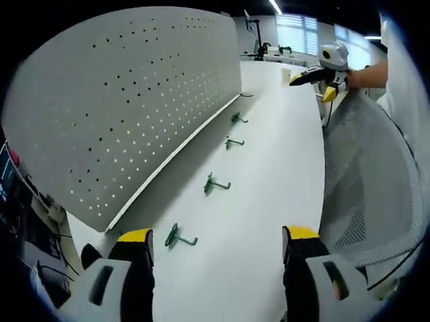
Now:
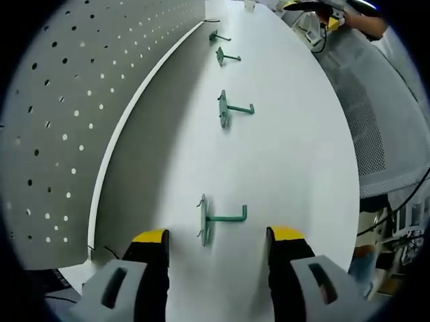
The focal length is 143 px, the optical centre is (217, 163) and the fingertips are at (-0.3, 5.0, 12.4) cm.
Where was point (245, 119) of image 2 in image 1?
[221, 191]
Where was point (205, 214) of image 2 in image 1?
[174, 232]
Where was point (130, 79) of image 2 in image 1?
[166, 146]
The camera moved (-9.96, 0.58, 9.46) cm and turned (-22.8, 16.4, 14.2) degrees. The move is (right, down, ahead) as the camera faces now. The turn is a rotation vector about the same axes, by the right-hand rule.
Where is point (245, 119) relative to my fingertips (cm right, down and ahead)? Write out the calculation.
Match in image 1: (221, 191)
Lens distortion: small
Without the rotation = (221, 191) rotated by (22.8, -16.4, -14.2) degrees = (179, 137)
Parallax in x = 179 - 245 = -66 px
Pixels from centre = 179 - 217 = -38 px
Depth = (focal length * move right - pixels from centre * move ahead) / parallax = (143 * (-9.96) - (-38) * 9.46) / (-66) = (-1424.28 - (-359.48)) / (-66) = -1064.8 / (-66) = 16.1 cm
Right of the camera ~ 3.4 cm
Down from the camera ~ -5.3 cm
From the fingertips = (right, down, depth) - fingertips = (3.4, -5.3, 16.1) - (-0.3, 5.0, 12.4) = (3.7, -10.3, 3.7) cm
Between the fingers? no
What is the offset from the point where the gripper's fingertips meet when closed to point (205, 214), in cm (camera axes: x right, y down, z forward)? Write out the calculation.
Match in image 1: (174, 232)
Lens distortion: noticeable, but triangulation still works here
Without the rotation = (174, 232) rotated by (22.8, -16.4, -14.2) degrees = (145, 188)
Parallax in x = 145 - 205 = -60 px
Pixels from centre = 145 - 217 = -72 px
Depth = (focal length * move right - pixels from centre * move ahead) / parallax = (143 * (-9.96) - (-72) * 9.46) / (-60) = (-1424.28 - (-681.12)) / (-60) = -743.16 / (-60) = 12.4 cm
Right of the camera ~ -1.0 cm
Down from the camera ~ 4.6 cm
From the fingertips = (right, down, depth) - fingertips = (-1.0, 4.6, 12.4) - (-0.3, 5.0, 12.4) = (-0.7, -0.4, 0.0) cm
Between the fingers? yes
